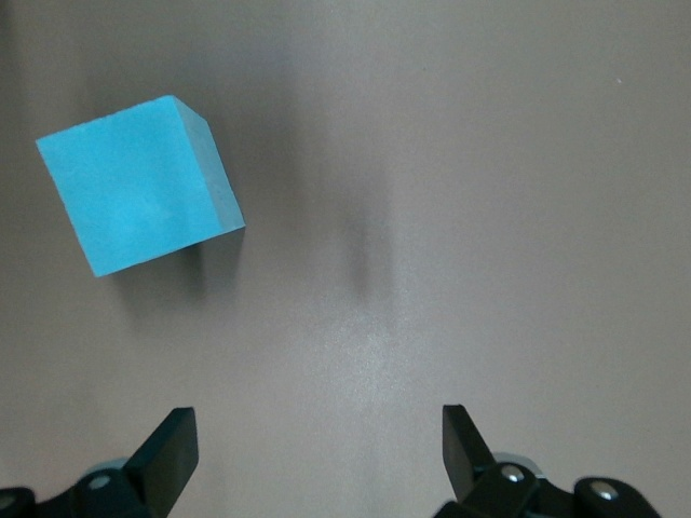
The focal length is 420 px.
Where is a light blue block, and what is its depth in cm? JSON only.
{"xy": [137, 173], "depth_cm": 17.3}
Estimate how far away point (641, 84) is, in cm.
24.7
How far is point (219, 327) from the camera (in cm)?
24.3
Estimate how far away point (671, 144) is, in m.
0.25
